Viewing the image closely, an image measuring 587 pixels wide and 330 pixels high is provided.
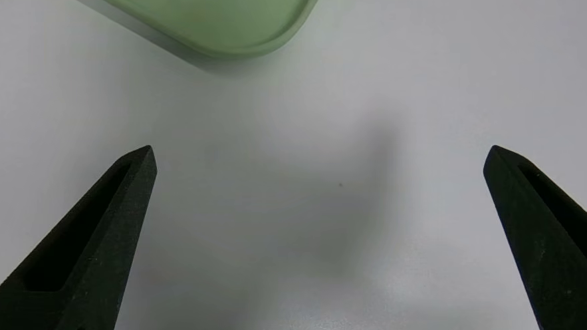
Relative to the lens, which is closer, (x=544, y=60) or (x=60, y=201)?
(x=60, y=201)

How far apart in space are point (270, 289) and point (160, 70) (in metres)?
0.103

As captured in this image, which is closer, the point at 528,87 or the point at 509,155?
the point at 509,155

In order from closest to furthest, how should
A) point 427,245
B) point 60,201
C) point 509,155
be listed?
point 509,155 → point 60,201 → point 427,245

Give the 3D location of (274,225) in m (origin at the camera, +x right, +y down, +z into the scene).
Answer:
(-0.008, 0.025, 0.180)

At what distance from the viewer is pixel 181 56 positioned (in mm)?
185

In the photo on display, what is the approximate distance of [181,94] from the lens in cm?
18.3

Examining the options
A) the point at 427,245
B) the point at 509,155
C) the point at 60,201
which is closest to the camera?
the point at 509,155

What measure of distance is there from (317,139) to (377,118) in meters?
0.029

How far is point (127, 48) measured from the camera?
18.2cm

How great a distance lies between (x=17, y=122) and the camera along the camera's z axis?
170 mm

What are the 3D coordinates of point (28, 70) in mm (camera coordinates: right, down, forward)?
(-109, -39, 174)

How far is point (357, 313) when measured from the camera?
0.179 meters

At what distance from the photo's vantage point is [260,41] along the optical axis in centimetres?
19.0

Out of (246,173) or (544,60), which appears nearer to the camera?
(246,173)

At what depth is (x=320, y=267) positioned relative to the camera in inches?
7.08

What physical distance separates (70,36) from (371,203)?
146 mm

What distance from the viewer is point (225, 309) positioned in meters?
0.171

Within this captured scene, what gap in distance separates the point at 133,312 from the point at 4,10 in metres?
0.135

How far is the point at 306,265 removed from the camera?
17.9 cm

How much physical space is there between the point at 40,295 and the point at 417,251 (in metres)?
0.153

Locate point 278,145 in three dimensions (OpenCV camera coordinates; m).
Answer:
(-0.007, -0.008, 0.186)

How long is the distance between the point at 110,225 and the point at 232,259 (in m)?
0.094
